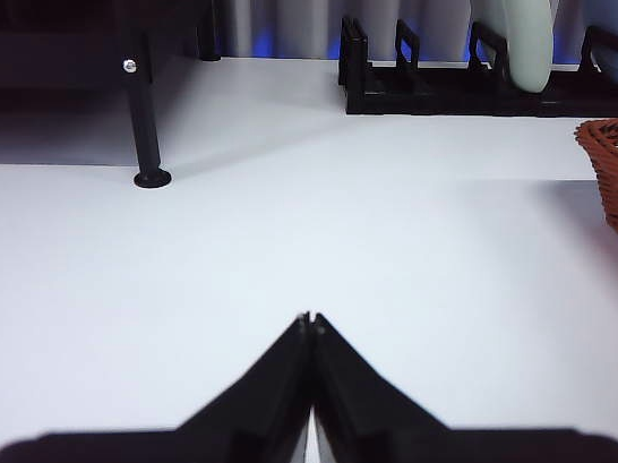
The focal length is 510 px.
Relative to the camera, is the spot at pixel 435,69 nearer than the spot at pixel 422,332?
nope
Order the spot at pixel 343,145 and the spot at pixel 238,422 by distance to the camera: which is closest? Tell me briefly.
Closer: the spot at pixel 238,422
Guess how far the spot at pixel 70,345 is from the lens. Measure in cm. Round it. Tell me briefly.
28 cm from the camera.
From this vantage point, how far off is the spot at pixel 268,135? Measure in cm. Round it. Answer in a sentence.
The depth is 51 cm.
